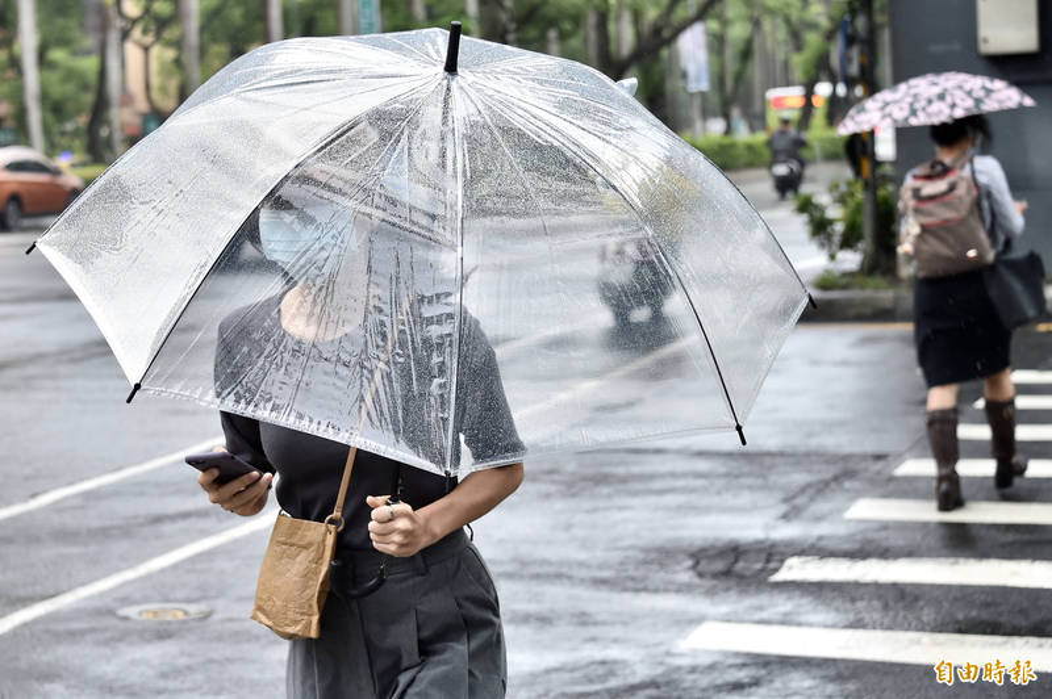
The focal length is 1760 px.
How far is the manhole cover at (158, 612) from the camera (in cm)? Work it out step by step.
Opposite edges: (116, 612), (212, 612)
Physical span ≈ 36.9 cm
Span in pixels = 212 − 116 = 96 px
Distance from the camera = focal length × physical span ÷ span in pixels = 1760 × 36.9 ÷ 96 = 676.5 cm
